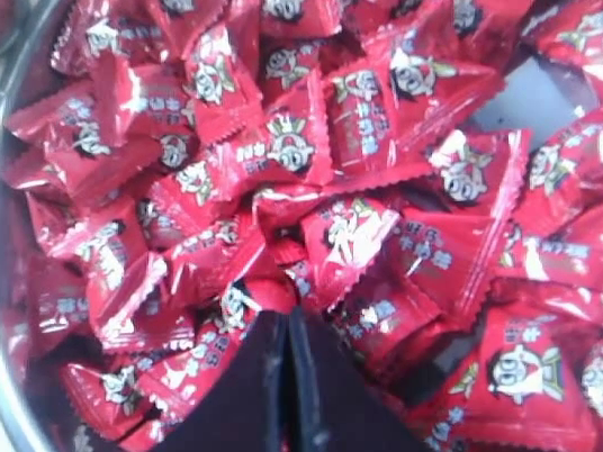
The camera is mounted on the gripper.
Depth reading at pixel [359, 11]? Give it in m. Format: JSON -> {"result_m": 0.159}
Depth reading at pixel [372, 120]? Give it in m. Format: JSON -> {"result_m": 0.150}
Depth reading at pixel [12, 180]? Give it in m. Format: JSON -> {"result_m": 0.181}
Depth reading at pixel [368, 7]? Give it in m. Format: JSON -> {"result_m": 0.157}
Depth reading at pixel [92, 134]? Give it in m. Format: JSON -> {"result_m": 0.174}
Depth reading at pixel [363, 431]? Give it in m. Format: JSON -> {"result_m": 0.074}
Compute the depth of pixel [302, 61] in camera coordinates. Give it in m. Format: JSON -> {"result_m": 0.172}
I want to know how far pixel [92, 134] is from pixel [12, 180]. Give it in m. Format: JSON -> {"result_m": 0.032}
